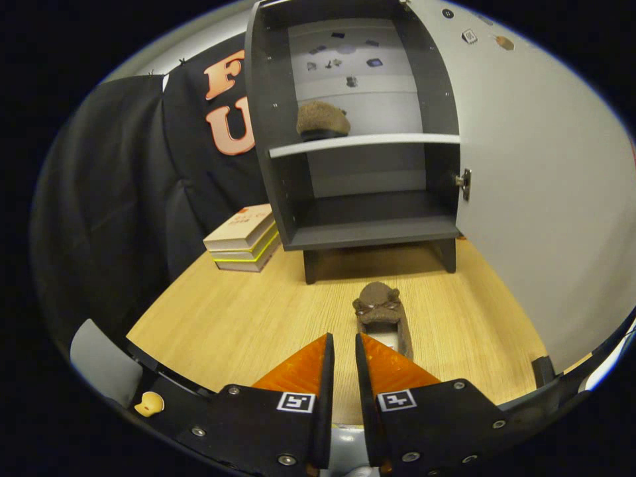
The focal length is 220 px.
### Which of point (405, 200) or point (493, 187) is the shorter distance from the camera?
Point (493, 187).

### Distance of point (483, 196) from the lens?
24.2 centimeters.

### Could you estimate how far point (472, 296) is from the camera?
34.0 centimeters.

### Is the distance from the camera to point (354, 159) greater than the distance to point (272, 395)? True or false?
True.

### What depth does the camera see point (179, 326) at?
41.9 centimeters.

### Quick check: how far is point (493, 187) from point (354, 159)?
44.5 centimeters.

